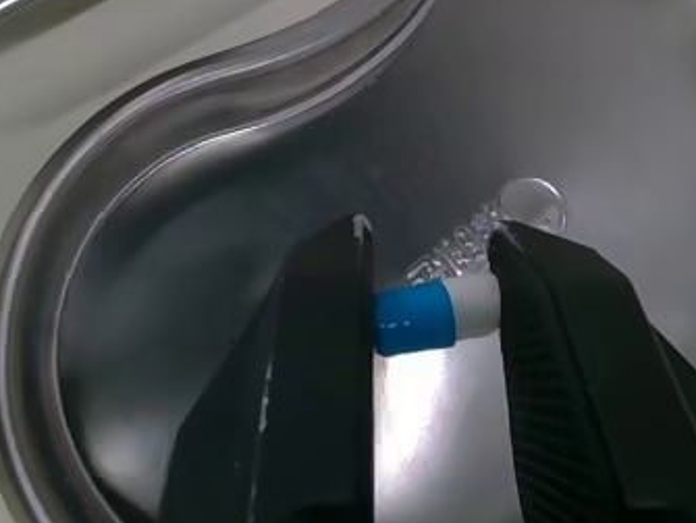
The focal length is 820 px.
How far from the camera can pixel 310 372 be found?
69 mm

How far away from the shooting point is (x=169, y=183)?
14.1cm

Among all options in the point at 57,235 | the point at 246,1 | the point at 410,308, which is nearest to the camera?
the point at 410,308

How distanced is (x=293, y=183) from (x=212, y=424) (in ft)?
0.271

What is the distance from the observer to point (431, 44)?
0.153m

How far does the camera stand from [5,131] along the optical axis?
140mm

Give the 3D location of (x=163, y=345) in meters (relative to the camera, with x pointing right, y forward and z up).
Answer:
(-0.031, 0.137, -0.014)

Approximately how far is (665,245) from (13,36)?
0.133 meters

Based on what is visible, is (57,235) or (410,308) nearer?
(410,308)

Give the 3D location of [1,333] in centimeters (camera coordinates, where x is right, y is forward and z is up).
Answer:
(-5.0, 11.7, -1.0)

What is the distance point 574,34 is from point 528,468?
10.9cm

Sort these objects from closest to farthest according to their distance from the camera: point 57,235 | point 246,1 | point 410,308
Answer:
1. point 410,308
2. point 57,235
3. point 246,1

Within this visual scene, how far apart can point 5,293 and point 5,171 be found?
1.21 inches

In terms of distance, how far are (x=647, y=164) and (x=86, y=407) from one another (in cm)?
11.7

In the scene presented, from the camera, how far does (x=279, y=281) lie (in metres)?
0.082

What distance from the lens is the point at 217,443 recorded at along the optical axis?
6.5cm

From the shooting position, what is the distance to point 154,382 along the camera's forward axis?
5.36 inches

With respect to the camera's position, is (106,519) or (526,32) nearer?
(106,519)

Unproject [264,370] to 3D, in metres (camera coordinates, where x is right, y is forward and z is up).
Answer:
(-0.007, 0.070, -0.009)

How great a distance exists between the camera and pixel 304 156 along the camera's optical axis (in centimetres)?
14.6

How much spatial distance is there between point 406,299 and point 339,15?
0.060 m

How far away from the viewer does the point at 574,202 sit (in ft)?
0.526
